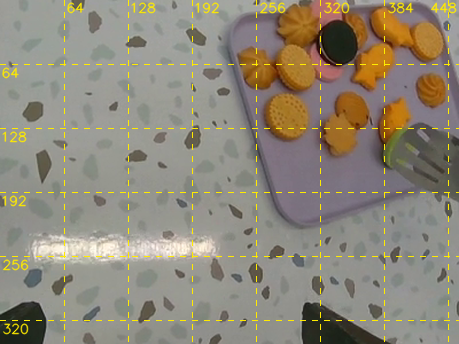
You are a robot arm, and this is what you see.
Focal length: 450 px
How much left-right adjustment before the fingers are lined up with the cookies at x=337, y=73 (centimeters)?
16 cm right

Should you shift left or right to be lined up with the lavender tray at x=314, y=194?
Right

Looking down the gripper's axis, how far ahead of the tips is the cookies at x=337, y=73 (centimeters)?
About 37 cm

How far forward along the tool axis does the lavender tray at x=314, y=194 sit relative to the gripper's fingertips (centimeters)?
About 26 cm

